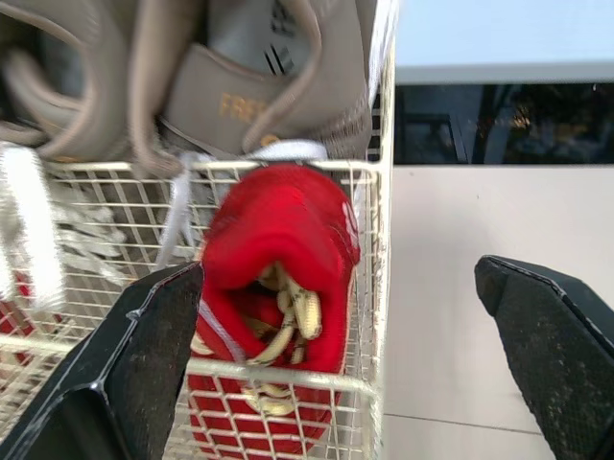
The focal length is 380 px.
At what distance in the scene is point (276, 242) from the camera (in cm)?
10.3

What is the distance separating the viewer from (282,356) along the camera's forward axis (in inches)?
5.15

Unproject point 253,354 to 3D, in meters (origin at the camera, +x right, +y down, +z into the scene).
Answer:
(-0.018, 0.041, 0.128)

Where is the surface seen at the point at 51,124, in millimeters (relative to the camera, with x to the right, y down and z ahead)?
(-117, -50, 170)

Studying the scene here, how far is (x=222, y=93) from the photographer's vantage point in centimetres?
15.2

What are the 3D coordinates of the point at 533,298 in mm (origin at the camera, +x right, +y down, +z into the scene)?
(47, 14, 77)

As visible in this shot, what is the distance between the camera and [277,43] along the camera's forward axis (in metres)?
0.158

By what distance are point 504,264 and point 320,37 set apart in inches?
3.53

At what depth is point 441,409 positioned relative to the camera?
254 millimetres

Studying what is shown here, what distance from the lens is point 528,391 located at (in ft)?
0.260

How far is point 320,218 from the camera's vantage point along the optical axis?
0.385 ft

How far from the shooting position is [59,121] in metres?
0.169

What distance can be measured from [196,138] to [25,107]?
0.084 metres

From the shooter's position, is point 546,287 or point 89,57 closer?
point 546,287

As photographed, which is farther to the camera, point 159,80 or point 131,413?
point 159,80

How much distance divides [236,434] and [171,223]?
98 mm

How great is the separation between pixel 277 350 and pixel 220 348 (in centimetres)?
2.0

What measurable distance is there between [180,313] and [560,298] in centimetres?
7.9

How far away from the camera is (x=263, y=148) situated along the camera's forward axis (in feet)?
0.511

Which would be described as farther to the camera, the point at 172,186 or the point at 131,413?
the point at 172,186

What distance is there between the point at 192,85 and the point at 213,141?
2.3 centimetres
